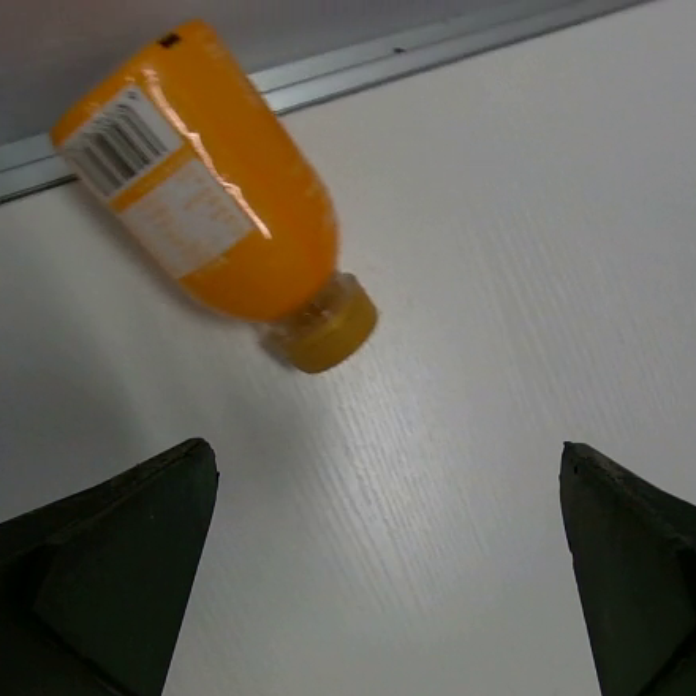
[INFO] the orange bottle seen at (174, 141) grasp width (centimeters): 6
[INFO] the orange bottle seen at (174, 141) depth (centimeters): 18
